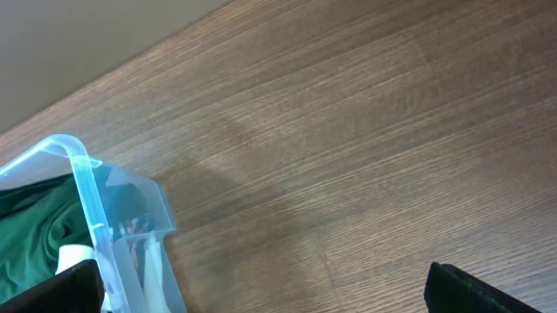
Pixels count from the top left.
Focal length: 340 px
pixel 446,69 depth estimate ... 0.33 m.
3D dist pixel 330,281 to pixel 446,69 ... 0.23 m.
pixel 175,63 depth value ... 0.41 m.
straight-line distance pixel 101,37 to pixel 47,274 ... 0.26 m.
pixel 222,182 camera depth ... 0.37 m.
